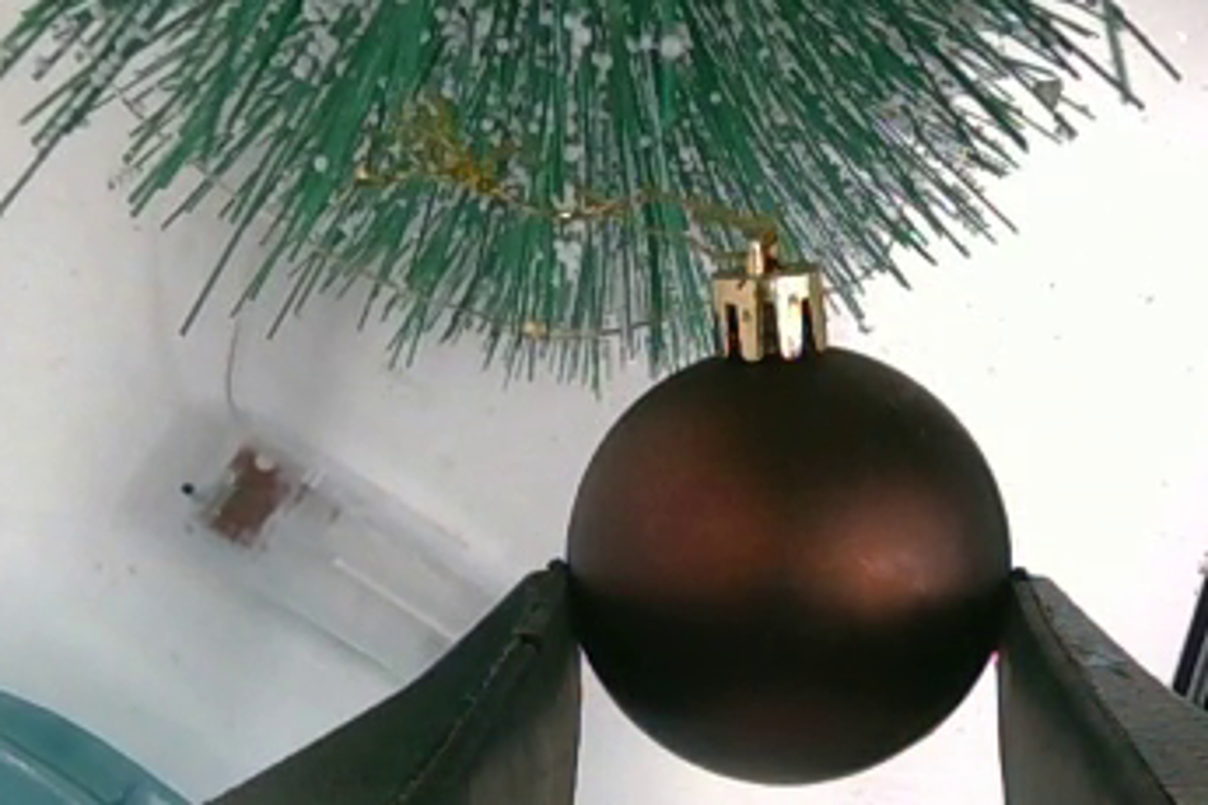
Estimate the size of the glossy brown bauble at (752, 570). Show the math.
Real size ≈ 4.4 cm
Edge pixels: (577, 582), (1010, 554)
Size in pixels = √((1010 − 577)² + (582 − 554)²) = 434 px
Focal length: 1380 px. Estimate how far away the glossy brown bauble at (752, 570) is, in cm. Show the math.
Depth = focal length × real size / size in pixels = 1380 × 4.4 / 434 = 14.0 cm
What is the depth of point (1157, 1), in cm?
36.5
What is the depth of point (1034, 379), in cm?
37.2
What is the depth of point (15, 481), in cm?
31.9
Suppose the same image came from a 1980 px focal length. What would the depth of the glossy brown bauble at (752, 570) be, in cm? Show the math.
Depth = focal length × real size / size in pixels = 1980 × 4.4 / 434 = 20.1 cm
